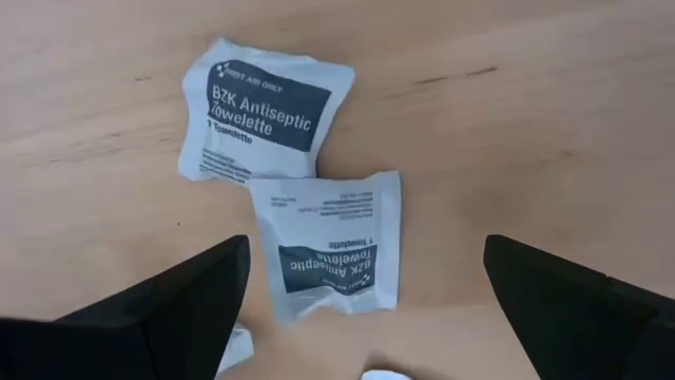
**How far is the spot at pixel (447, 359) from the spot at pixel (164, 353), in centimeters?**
11.1 cm

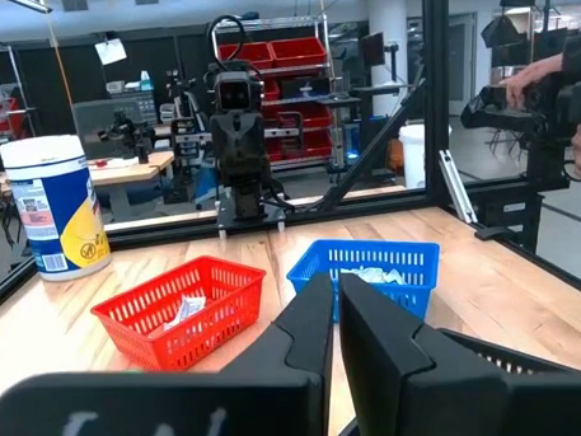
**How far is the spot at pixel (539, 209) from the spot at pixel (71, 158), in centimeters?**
83.9 cm

